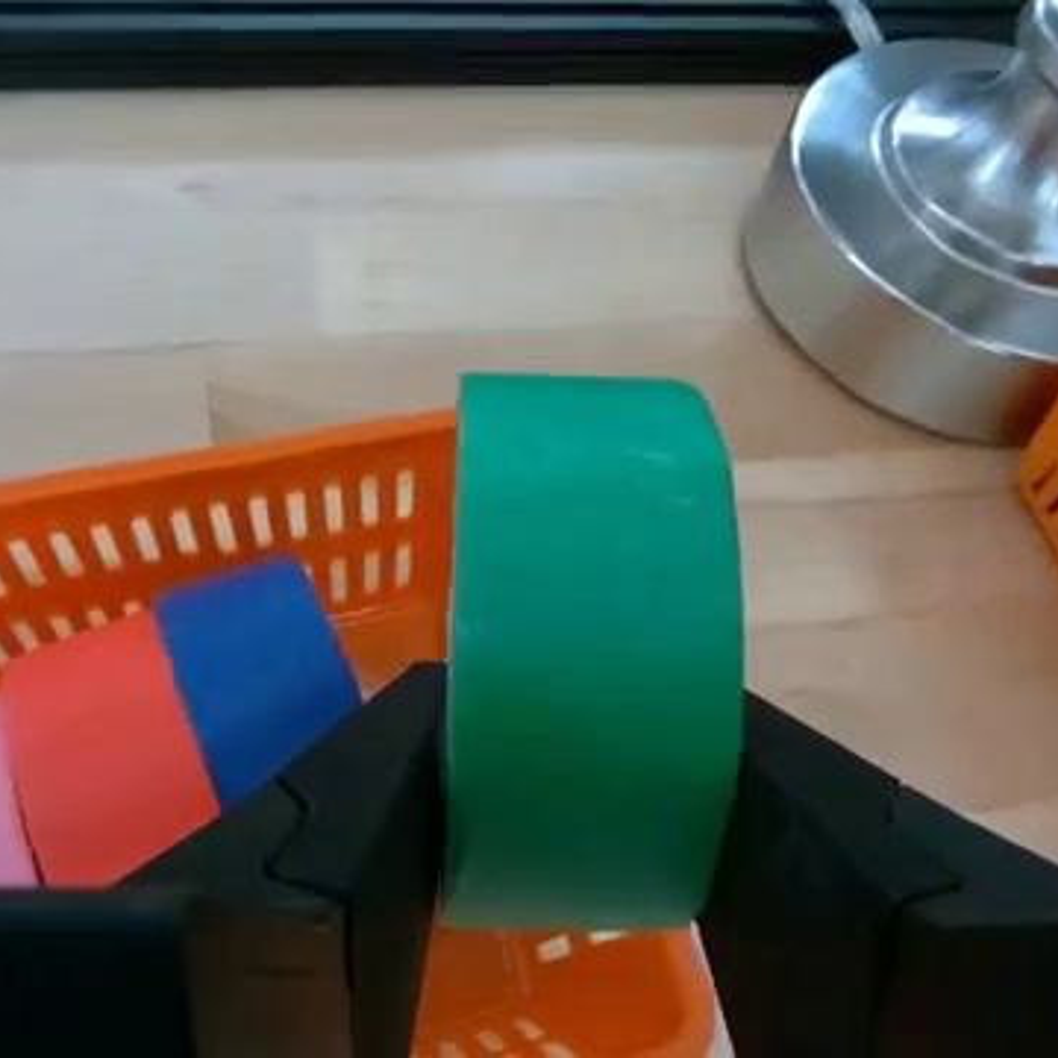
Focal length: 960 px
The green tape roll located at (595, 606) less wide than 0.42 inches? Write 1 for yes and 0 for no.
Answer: 0
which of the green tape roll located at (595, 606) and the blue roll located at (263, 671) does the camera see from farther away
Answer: The blue roll.
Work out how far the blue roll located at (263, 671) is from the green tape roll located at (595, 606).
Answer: About 2.8 inches.
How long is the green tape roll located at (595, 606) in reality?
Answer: About 2.1 inches.
